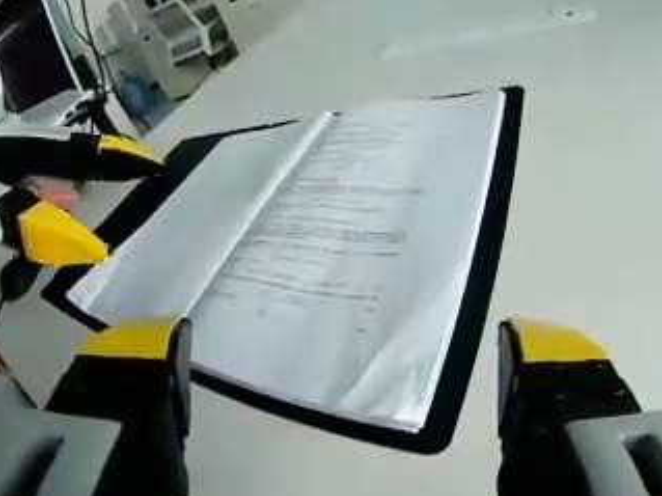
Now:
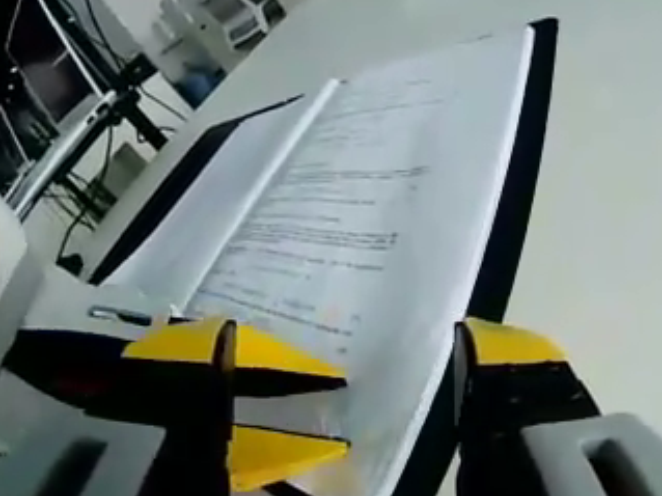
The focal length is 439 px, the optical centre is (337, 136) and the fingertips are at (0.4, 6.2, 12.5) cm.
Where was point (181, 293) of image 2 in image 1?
[201, 277]
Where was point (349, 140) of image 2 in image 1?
[352, 162]
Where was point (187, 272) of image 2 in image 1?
[202, 261]
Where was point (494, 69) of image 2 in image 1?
[473, 122]
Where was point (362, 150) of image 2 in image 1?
[366, 170]
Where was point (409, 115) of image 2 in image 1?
[405, 148]
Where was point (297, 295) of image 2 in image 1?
[326, 278]
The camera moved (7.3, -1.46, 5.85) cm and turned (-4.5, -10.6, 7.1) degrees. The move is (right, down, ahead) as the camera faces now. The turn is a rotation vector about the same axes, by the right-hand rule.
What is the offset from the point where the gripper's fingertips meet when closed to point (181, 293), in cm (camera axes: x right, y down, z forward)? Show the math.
Match in image 1: (201, 277)
Lens distortion: noticeable, but triangulation still works here
Without the rotation = (201, 277) rotated by (4.5, 10.6, -7.1) degrees = (303, 246)
Disparity in x = 303 − 181 = 122 px
Pixels from centre = 303 − 337 = -34 px
Depth = (focal length × move right − pixels from centre × move ahead) / disparity = (439 × 7.3 − (-34) × 5.85) / 122 = (3204.7 − (-198.9)) / 122 = 3403.6 / 122 = 27.9 cm
Right of the camera ≈ -10.9 cm
Down from the camera ≈ 11.0 cm
Offset = (right, down, depth) − fingertips = (-10.9, 11.0, 27.9) − (0.4, 6.2, 12.5) = (-11.3, 4.8, 15.4) cm
Between the fingers? no
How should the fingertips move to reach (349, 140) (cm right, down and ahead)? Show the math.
Match in image 1: (352, 162)
Lens distortion: small
Without the rotation = (352, 162) rotated by (4.5, 10.6, -7.1) degrees = (436, 120)
Disparity in x = 436 − 349 = 87 px
Pixels from centre = 436 − 337 = 99 px
Depth = (focal length × move right − pixels from centre × move ahead) / disparity = (439 × 7.3 − 99 × 5.85) / 87 = (3204.7 − 579.15) / 87 = 2625.55 / 87 = 30.2 cm
Right of the camera = (x − centre x) × depth / focal length = (349 − 337) × 30.2 / 439 = 0.8 cm
Down from the camera = (y − centre y) × depth / focal length = (140 − 136) × 30.2 / 439 = 0.3 cm
Offset = (right, down, depth) − fingertips = (0.8, 0.3, 30.2) − (0.4, 6.2, 12.5) = (0.4, -5.9, 17.7) cm
Between the fingers? no
